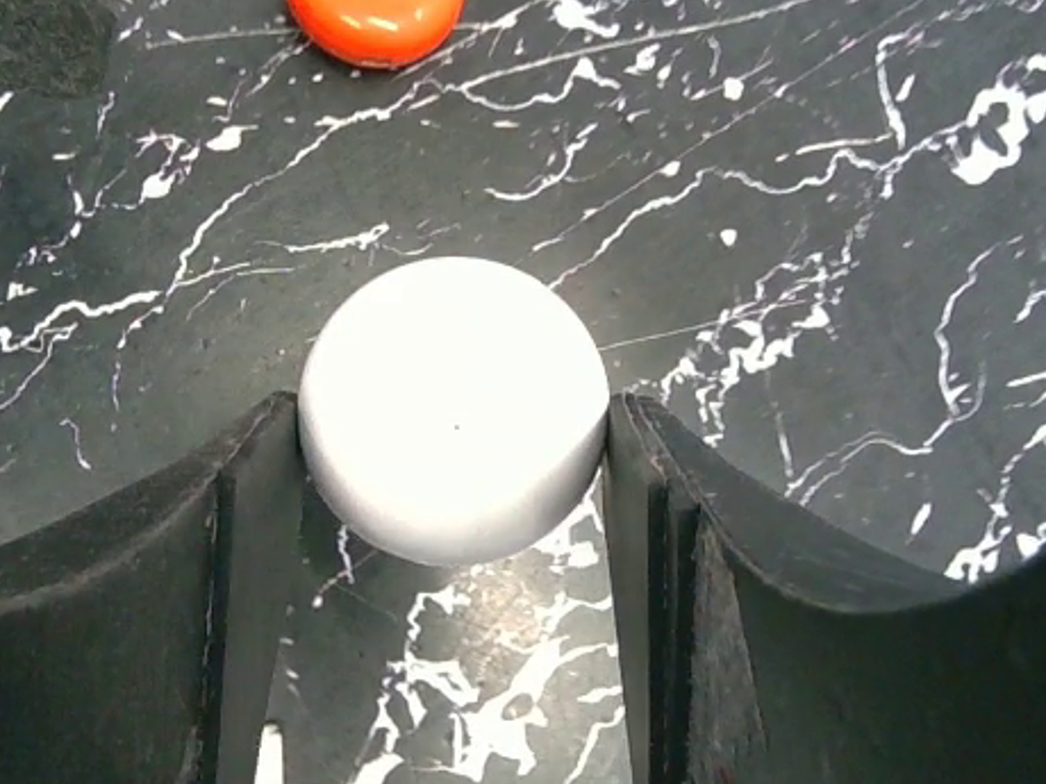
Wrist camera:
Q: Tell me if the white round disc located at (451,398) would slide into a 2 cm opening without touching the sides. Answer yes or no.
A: No.
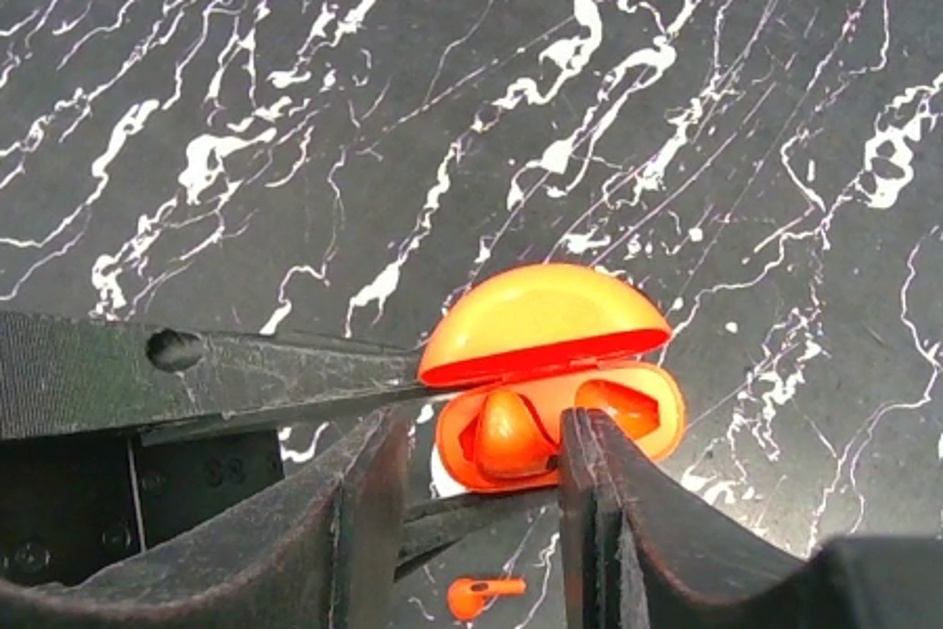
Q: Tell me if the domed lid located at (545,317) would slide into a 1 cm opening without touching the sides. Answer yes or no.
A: No.
